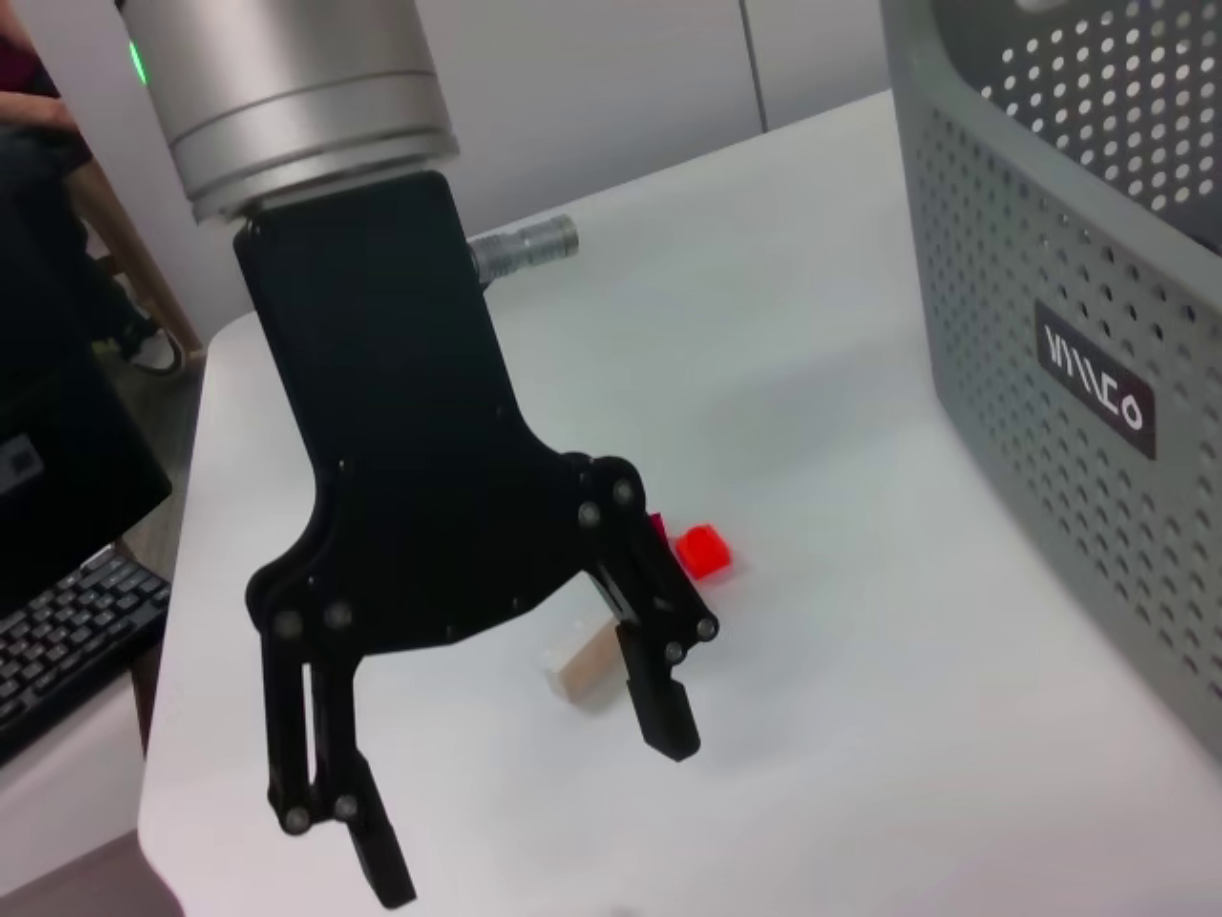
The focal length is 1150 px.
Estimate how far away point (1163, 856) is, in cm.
30.1
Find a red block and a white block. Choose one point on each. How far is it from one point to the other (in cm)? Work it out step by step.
Red block: pixel (705, 551), depth ≈ 42.4 cm
White block: pixel (577, 661), depth ≈ 39.2 cm
Difference across the image ≈ 5.8 cm
Depth difference = 42.4 - 39.2 = 3.2 cm
Straight-line distance = √(difference across the image² + depth difference²) = √(5.8² + 3.2²) = 6.6 cm
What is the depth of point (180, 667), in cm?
47.2
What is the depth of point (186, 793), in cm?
41.6
